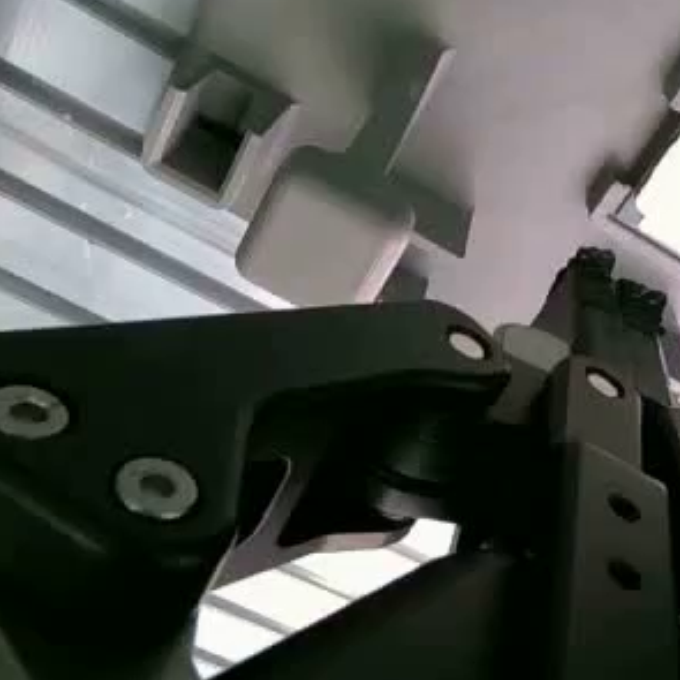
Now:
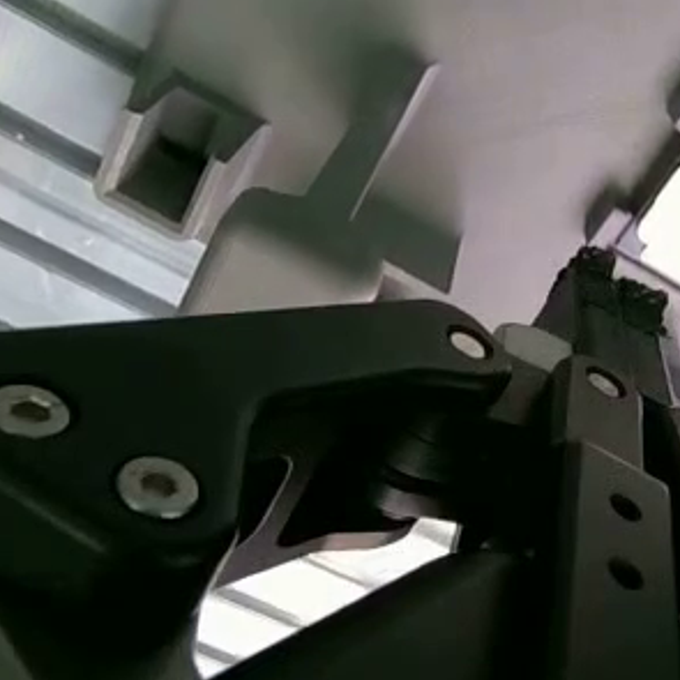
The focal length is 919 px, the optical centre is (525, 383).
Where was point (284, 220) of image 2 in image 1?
[331, 171]
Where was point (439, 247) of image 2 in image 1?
[454, 218]
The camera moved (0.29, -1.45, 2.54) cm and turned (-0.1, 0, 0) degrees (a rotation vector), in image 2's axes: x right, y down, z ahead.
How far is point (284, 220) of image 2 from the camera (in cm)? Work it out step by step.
Same point in image 1: (331, 171)
Lens distortion: small
Without the rotation = (331, 171) rotated by (0.1, 0, 0) degrees = (331, 169)
Shift in y = 169 - 220 = -51 px
Pixels from centre = 169 - 383 = -214 px
Depth = (focal length · move down - pixels from centre · move ahead) / shift = (919 · (-1.45) - (-214) · 2.54) / (-51) = (-1332.55 - (-543.56)) / (-51) = -788.99 / (-51) = 15.5 cm
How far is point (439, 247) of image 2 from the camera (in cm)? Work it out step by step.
Same point in image 1: (454, 218)
Lens distortion: small
Without the rotation = (454, 218) rotated by (0.1, 0, 0) degrees = (454, 216)
Shift in y = 216 - 247 = -31 px
Pixels from centre = 216 - 383 = -167 px
Depth = (focal length · move down - pixels from centre · move ahead) / shift = (919 · (-1.45) - (-167) · 2.54) / (-31) = (-1332.55 - (-424.18)) / (-31) = -908.37 / (-31) = 29.3 cm
